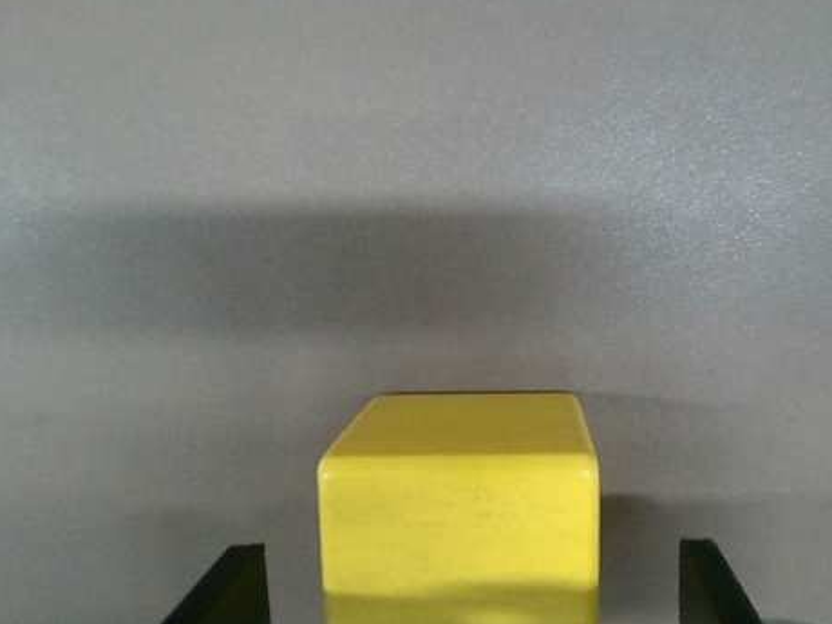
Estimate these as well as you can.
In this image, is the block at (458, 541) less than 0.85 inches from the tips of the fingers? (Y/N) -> N
